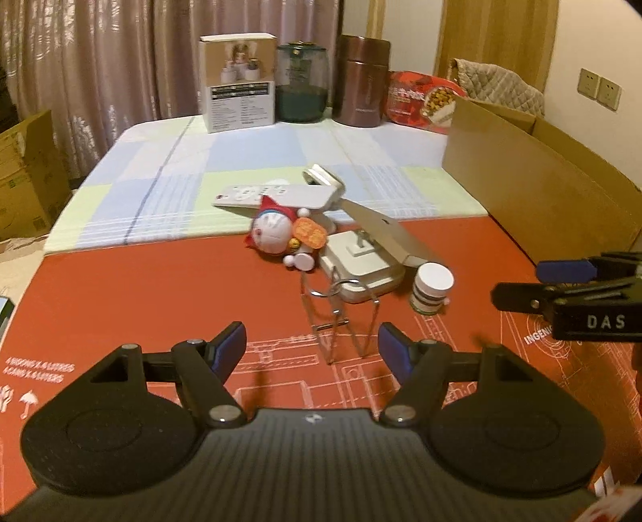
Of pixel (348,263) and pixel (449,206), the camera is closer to pixel (348,263).
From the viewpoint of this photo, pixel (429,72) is 661mm away.
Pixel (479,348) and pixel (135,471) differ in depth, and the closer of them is pixel (135,471).
